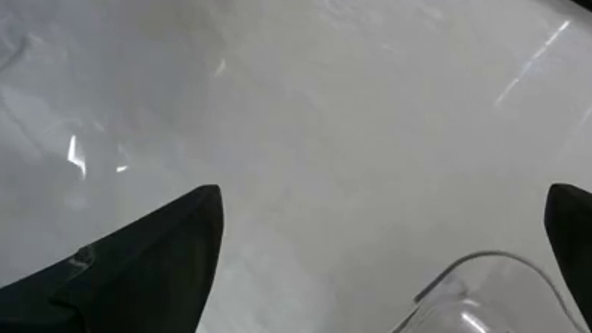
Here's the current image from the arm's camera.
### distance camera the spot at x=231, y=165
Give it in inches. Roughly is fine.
14

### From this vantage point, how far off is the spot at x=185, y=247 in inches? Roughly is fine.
4

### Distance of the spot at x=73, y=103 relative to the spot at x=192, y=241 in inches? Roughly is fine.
14

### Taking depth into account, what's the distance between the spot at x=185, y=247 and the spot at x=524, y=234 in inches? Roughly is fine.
11

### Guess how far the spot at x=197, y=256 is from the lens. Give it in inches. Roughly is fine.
4

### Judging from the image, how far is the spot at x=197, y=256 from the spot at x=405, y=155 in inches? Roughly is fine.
11

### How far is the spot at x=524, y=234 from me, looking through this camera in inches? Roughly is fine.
12

